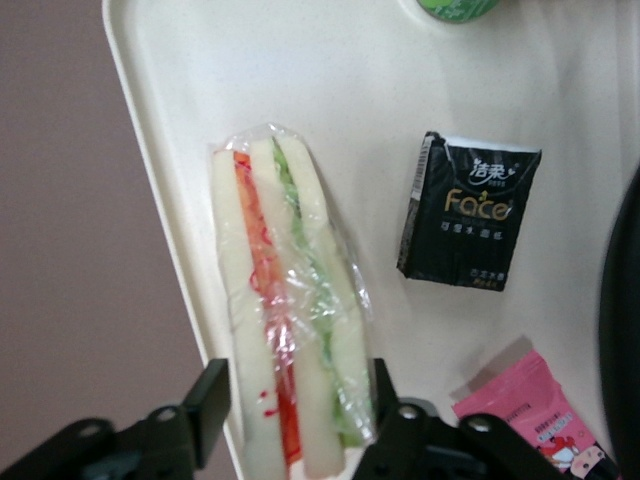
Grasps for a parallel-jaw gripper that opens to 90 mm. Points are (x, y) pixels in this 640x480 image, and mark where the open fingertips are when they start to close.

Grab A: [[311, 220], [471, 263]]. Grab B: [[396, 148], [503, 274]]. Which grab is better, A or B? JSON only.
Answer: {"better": "B", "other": "finger_hits_object"}

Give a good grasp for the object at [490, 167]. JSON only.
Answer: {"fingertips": [[376, 200], [531, 214]]}

